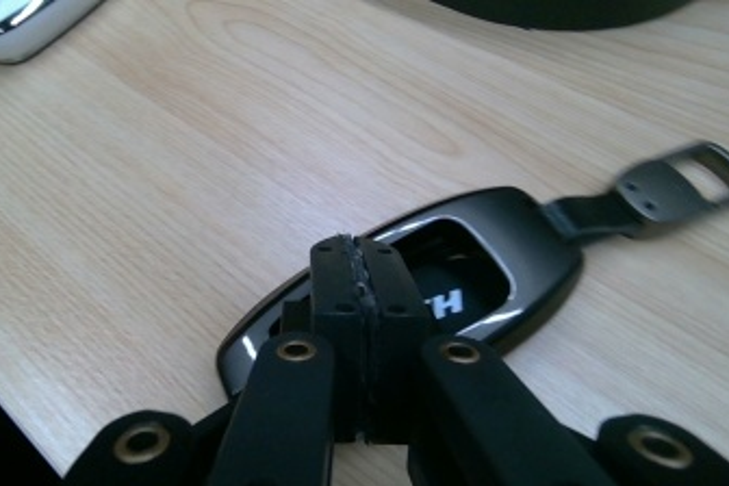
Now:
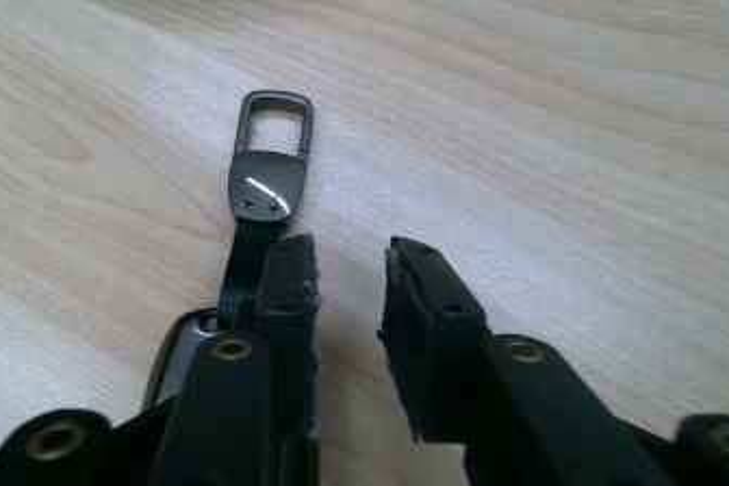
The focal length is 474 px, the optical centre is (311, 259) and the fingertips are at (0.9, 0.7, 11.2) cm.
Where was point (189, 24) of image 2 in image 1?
[544, 62]
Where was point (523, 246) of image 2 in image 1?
out of view
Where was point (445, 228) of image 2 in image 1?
out of view
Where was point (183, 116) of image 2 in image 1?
[549, 131]
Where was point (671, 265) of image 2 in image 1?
out of view
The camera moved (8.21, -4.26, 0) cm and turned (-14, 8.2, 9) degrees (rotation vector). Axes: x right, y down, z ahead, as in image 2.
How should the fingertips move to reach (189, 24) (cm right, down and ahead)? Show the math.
In image 1: (544, 62)
Lens distortion: small
Corrected for the turn = (544, 62) rotated by (14, -8.2, -9) degrees = (448, -109)
Parallax in x = 448 - 189 = 259 px
Pixels from centre = 448 - 311 = 137 px
Depth = (focal length × move right - pixels from centre × move ahead) / parallax = (474 × 8.21 - 137 × 0) / 259 = (3891.54 - 0) / 259 = 3891.54 / 259 = 15.0 cm
Right of the camera = (x - centre x) × depth / focal length = (189 - 311) × 15.0 / 474 = -3.9 cm
Down from the camera = (y - centre y) × depth / focal length = (24 - 259) × 15.0 / 474 = -7.4 cm
From the fingertips = (right, down, depth) - fingertips = (-3.9, -7.4, 15.0) - (0.9, 0.7, 11.2) = (-4.8, -8.1, 3.8) cm
Between the fingers? no
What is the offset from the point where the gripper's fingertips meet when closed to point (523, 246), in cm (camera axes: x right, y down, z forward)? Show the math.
In image 1: out of view, so can't triangulate
Depth by eye ≈ 13.4 cm
Right of the camera = (x - centre x) × depth / focal length = (523 - 311) × 13.4 / 474 = 6.0 cm
Down from the camera = (y - centre y) × depth / focal length = (246 - 259) × 13.4 / 474 = -0.4 cm
From the fingertips = (right, down, depth) - fingertips = (6.0, -0.4, 13.4) - (0.9, 0.7, 11.2) = (5.1, -1.1, 2.2) cm
Between the fingers? no
